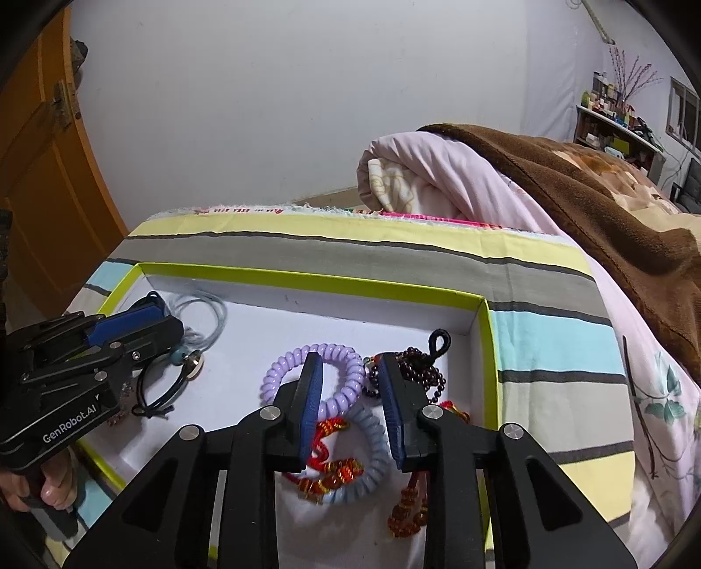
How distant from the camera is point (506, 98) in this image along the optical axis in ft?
3.231

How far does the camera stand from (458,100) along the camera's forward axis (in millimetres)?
978

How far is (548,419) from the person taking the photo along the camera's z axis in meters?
0.107

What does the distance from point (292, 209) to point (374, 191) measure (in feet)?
0.856

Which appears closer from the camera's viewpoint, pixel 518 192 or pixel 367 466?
pixel 367 466

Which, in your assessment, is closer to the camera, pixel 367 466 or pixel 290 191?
pixel 367 466

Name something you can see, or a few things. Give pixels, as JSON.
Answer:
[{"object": "dark bead bracelet", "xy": [421, 372]}, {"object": "pale blue coil tie", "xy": [373, 455]}, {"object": "orange door", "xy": [40, 175]}, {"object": "purple coil tie", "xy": [346, 385]}]

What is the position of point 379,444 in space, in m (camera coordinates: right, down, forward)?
(0.014, 0.071, 0.112)

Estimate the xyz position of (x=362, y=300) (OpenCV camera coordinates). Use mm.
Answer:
(8, 4, 158)

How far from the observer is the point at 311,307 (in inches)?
6.75

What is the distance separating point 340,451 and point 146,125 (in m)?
1.254

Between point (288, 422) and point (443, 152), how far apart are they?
0.448 meters

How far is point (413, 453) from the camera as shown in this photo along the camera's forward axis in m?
0.065

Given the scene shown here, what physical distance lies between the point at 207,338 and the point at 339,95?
1.106 meters

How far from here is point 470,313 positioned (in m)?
0.141

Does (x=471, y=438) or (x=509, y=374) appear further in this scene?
(x=509, y=374)

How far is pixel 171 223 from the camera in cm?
29.8

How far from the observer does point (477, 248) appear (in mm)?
207
